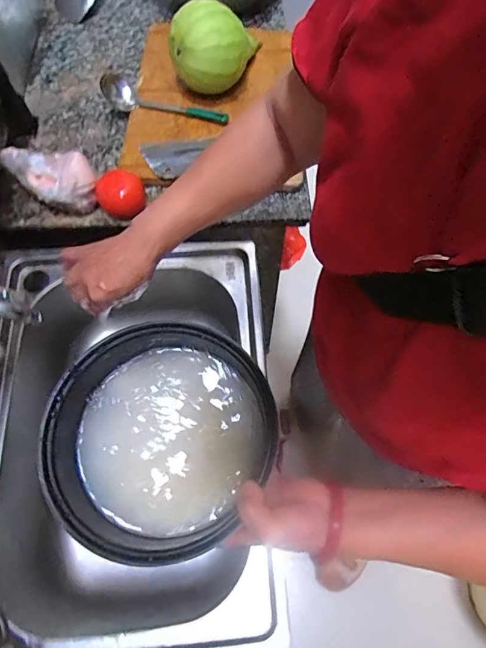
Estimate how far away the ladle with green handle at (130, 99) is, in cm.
69.8
